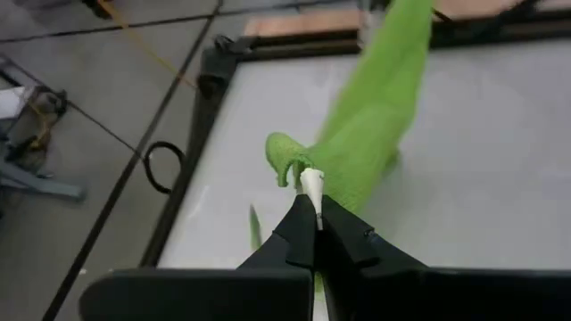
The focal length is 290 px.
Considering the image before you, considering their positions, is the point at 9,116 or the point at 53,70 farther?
the point at 53,70

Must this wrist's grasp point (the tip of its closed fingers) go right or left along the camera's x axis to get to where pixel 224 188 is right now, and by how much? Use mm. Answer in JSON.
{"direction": "left", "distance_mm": 129}

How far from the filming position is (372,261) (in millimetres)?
61

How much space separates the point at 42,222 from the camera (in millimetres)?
1851

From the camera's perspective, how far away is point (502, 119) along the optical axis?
0.458 metres

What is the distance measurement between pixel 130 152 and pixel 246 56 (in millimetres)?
1607

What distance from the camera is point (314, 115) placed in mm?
571

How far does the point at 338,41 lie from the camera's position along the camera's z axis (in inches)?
25.66

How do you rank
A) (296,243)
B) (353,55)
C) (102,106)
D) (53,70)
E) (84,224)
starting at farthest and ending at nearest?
(53,70) → (102,106) → (84,224) → (353,55) → (296,243)

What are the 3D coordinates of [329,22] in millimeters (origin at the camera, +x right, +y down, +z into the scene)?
(100, -339, 692)

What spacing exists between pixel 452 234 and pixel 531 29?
0.424 metres

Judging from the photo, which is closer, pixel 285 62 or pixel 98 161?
pixel 285 62

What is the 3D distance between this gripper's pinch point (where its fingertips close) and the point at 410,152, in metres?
0.412

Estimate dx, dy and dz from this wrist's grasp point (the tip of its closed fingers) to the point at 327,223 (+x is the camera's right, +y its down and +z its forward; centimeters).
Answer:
(0.1, -0.2, -2.7)

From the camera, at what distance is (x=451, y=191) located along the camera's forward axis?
42.3cm

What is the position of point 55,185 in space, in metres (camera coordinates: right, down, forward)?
(-1.538, 0.147, 1.893)

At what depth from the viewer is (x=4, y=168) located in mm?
1763

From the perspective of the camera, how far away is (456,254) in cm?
37.7

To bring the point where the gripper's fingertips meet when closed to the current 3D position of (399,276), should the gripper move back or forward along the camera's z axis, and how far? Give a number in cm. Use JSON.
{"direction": "back", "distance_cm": 6.5}

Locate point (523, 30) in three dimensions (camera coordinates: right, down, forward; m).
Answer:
(0.431, -0.244, 0.523)

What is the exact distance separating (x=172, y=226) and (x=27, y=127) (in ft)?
9.245

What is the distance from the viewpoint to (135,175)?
1.859m

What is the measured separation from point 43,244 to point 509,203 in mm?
2306

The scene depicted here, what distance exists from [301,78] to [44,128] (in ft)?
8.802

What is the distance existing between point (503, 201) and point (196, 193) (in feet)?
1.631

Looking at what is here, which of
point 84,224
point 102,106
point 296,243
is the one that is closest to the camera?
point 296,243
